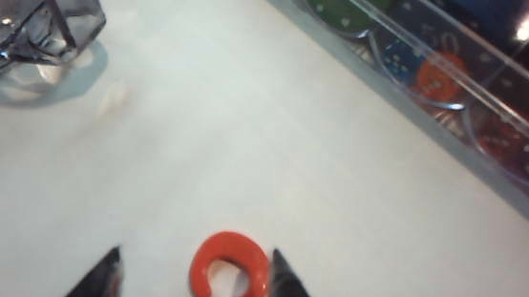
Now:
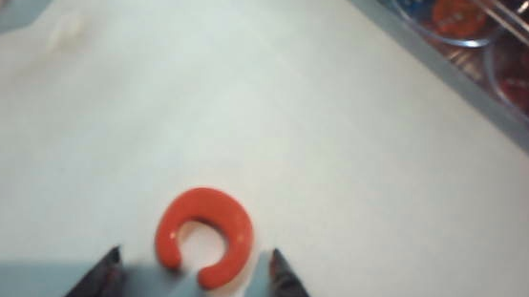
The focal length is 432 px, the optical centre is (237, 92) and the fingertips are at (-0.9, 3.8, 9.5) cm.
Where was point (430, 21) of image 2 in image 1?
[416, 86]
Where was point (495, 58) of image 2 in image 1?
[472, 119]
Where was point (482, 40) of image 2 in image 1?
[459, 104]
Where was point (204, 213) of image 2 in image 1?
[228, 253]
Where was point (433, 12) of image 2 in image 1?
[417, 79]
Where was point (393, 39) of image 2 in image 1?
[386, 100]
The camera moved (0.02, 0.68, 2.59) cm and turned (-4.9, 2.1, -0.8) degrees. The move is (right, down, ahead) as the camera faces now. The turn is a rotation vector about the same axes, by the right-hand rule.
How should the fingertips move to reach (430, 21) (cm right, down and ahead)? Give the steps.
In image 1: (416, 86)
Lens distortion: small
With the camera's turn undone = (416, 86) rotated by (4.9, -2.1, 0.8) degrees = (399, 52)
Disparity in x = 399 - 430 = -31 px
Pixels from centre = 399 - 237 = 162 px
Depth = (focal length · move right - pixels from centre · move ahead) / disparity = (432 · 0.02 - 162 · 2.59) / (-31) = (8.64 - 419.58) / (-31) = -410.94 / (-31) = 13.3 cm
Right of the camera = (x - centre x) · depth / focal length = (430 - 237) · 13.3 / 432 = 5.9 cm
Down from the camera = (y - centre y) · depth / focal length = (21 - 92) · 13.3 / 432 = -2.2 cm
Offset = (right, down, depth) - fingertips = (5.9, -2.2, 13.3) - (-0.9, 3.8, 9.5) = (6.8, -6.0, 3.8) cm
Between the fingers? no
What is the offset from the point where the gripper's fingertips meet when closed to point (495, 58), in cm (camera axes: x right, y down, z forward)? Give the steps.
In image 1: (472, 119)
Lens distortion: small
With the camera's turn undone = (472, 119) rotated by (4.9, -2.1, 0.8) degrees = (451, 85)
Disparity in x = 451 - 495 = -44 px
Pixels from centre = 451 - 237 = 214 px
Depth = (focal length · move right - pixels from centre · move ahead) / disparity = (432 · 0.02 - 214 · 2.59) / (-44) = (8.64 - 554.26) / (-44) = -545.62 / (-44) = 12.4 cm
Right of the camera = (x - centre x) · depth / focal length = (495 - 237) · 12.4 / 432 = 7.4 cm
Down from the camera = (y - centre y) · depth / focal length = (58 - 92) · 12.4 / 432 = -1.0 cm
Offset = (right, down, depth) - fingertips = (7.4, -1.0, 12.4) - (-0.9, 3.8, 9.5) = (8.3, -4.8, 2.9) cm
Between the fingers? no
